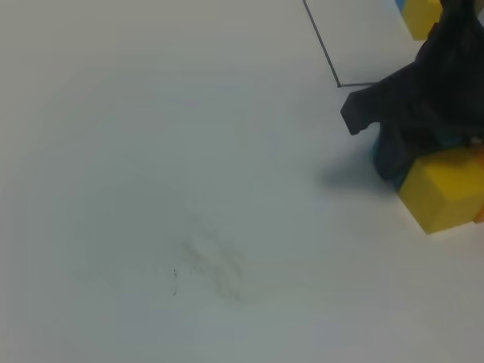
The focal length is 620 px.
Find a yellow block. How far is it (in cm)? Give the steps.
Location: (445, 189)
Edges: (422, 157), (470, 221)
Size in pixels = √((470 − 422)² + (221 − 157)²) = 80 px
Actual size ≈ 5.2 cm
Distance from the camera = focal length × actual size / size in pixels = 620 × 5.2 / 80 = 40.3 cm
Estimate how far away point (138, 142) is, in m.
0.420
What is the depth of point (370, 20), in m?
0.509
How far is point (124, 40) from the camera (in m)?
0.481
